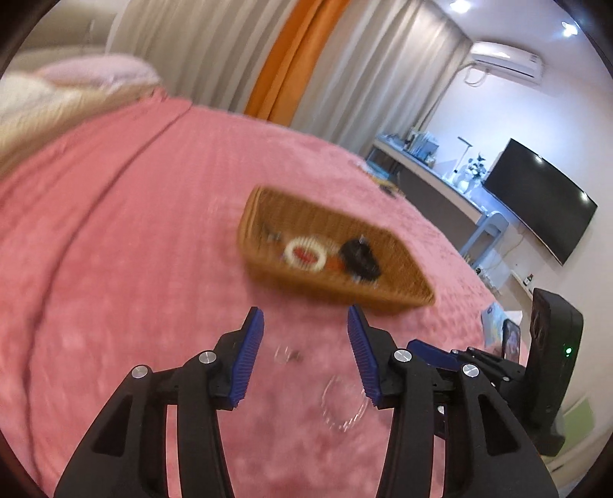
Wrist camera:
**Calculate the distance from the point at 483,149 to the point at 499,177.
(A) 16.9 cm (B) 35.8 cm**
(B)

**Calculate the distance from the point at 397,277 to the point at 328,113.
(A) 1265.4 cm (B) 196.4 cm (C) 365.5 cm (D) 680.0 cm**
(B)

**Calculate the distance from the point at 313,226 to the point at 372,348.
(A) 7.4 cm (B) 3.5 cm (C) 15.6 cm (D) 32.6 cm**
(D)

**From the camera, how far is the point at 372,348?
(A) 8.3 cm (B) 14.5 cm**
(A)

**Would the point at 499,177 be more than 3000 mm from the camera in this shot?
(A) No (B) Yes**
(A)

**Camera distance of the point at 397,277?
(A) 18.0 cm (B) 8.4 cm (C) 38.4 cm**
(C)

